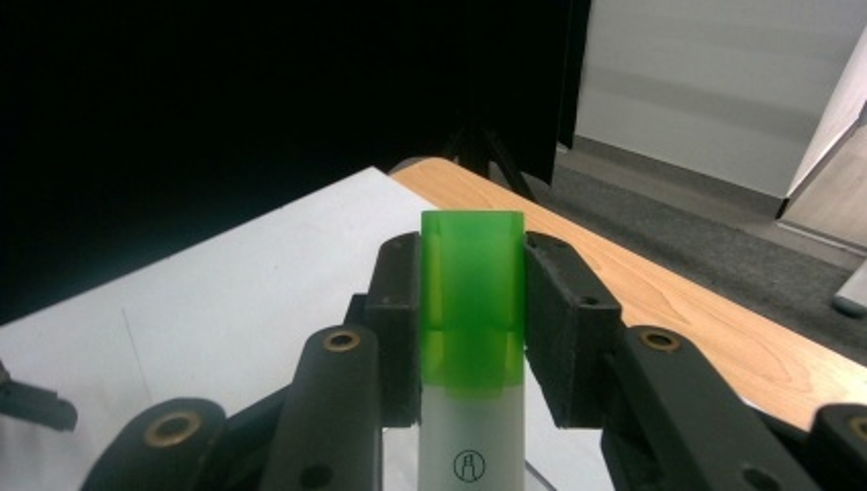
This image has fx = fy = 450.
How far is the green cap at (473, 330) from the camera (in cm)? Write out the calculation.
Real size ≈ 3.4 cm
Edge pixels: (473, 211), (473, 395)
Size in the image = 395 − 211 = 184 px
Distance from the camera = focal length × real size / size in the image = 450 × 3.4 / 184 = 8.3 cm
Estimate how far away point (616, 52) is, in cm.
151.2
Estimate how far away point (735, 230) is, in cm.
141.7
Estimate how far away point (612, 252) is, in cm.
42.0
